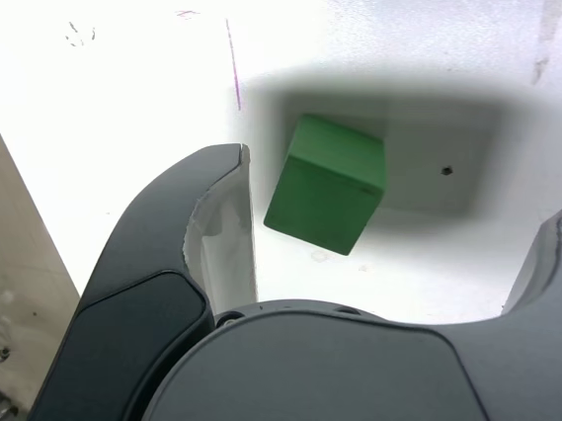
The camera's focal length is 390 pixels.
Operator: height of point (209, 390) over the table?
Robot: 14.3 cm
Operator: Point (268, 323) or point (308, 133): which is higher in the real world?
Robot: point (268, 323)
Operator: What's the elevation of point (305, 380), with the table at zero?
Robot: 13.9 cm
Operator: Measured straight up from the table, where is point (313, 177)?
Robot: 4.0 cm
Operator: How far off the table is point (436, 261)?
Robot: 0.0 cm
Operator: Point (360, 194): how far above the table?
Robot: 4.0 cm
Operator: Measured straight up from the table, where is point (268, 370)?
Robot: 13.9 cm
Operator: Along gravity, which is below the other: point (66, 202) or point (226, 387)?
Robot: point (66, 202)
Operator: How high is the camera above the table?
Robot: 16.7 cm
